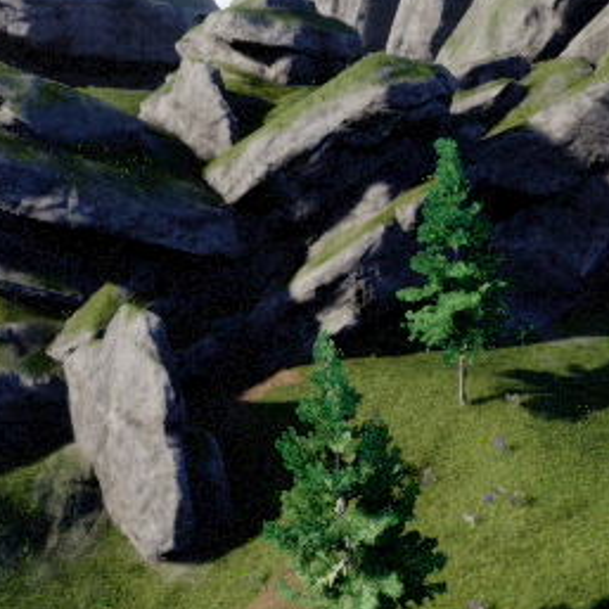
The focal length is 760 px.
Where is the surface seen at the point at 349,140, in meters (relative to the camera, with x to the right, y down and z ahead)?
(2.11, -7.32, 33.05)

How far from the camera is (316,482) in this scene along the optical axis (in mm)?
16869

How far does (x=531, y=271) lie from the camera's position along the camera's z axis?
39456mm

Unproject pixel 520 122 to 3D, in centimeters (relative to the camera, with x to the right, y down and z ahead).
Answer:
(1127, -959, 3750)

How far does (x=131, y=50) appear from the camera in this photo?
5694cm

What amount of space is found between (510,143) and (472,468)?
16979 millimetres

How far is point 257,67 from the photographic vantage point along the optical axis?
41.8m

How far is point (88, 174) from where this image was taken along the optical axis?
34265 mm

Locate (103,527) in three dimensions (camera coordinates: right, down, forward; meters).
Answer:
(-7.42, 8.40, 32.24)

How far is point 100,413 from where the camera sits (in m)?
32.3

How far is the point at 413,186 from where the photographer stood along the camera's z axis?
33.9m

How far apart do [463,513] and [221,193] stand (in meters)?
18.3

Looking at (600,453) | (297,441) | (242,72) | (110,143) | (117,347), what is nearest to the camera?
(297,441)

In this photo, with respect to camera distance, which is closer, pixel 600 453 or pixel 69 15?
pixel 600 453

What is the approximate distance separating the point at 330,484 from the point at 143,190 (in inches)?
847

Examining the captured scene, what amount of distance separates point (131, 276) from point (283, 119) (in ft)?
32.2

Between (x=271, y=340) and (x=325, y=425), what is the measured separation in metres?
20.5

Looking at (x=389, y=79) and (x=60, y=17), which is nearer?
(x=389, y=79)

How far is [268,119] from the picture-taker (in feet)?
125

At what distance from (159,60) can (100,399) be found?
3428 centimetres

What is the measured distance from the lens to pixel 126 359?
3069cm

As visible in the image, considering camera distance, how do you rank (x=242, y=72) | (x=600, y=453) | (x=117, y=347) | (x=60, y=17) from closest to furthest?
(x=600, y=453) → (x=117, y=347) → (x=242, y=72) → (x=60, y=17)

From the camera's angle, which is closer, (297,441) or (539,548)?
(297,441)
